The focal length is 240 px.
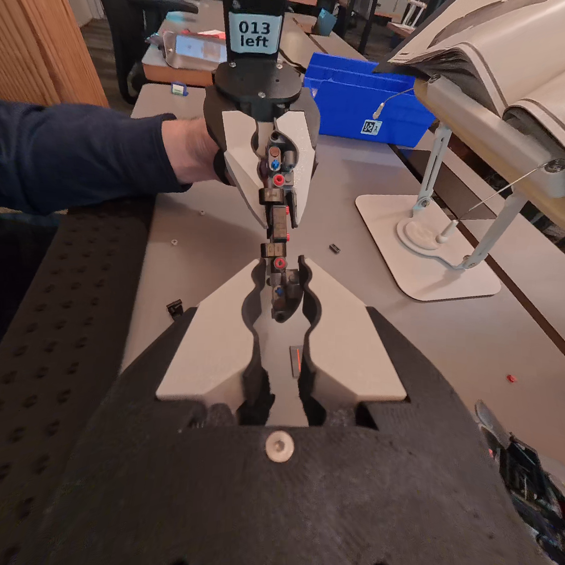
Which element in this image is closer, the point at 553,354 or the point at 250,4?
the point at 250,4

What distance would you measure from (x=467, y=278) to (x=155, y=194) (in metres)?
0.48

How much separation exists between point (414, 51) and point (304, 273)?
42.0cm

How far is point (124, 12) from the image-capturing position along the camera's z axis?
3.009 feet

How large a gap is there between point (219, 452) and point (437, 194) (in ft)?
1.91

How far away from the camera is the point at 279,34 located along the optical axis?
0.628 feet

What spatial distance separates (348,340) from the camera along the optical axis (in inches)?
3.13

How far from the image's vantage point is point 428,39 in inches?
12.91

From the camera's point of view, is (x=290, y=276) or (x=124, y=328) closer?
(x=290, y=276)

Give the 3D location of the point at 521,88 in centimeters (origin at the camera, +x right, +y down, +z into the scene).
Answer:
(21.7, -17.6, 21.5)

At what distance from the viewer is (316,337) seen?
8.0 centimetres

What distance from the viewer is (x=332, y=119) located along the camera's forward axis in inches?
21.03

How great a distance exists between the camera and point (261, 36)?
0.19 m

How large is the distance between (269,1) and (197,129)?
0.13 metres

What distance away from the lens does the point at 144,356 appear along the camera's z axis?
0.239 feet

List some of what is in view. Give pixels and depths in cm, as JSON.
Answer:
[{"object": "black perforated mat", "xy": [61, 305], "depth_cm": 22.9}]

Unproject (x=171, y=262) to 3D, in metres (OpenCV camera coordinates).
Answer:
(-0.140, -0.025, 0.300)

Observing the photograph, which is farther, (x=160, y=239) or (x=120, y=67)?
(x=120, y=67)
